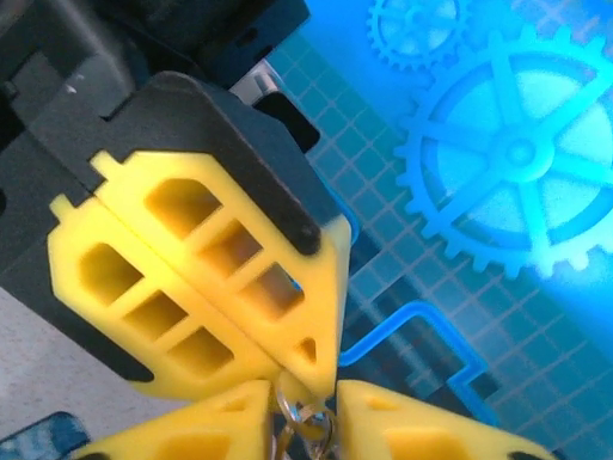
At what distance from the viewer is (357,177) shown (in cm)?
60.8

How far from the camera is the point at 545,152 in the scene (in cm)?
53.5

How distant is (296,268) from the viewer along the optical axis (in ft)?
0.274

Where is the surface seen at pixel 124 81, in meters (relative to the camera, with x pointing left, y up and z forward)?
(0.027, 0.022, 0.070)

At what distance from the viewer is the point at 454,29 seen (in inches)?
22.08

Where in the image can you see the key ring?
(299, 440)

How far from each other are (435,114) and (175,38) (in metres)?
0.523

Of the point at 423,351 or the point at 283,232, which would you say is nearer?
the point at 283,232

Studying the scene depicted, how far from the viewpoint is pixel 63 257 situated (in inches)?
3.12

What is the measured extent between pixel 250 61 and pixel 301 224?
0.066 metres

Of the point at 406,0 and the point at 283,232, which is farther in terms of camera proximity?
the point at 406,0

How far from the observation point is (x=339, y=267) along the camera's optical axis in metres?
0.092

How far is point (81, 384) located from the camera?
1.594ft

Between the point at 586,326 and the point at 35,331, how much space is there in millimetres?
604

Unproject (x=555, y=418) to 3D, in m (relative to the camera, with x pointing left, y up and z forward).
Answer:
(-0.287, -0.218, 0.541)

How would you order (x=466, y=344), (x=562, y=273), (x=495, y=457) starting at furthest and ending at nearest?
(x=466, y=344), (x=562, y=273), (x=495, y=457)

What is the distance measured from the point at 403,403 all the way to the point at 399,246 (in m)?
0.525

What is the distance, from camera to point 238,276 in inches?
3.24
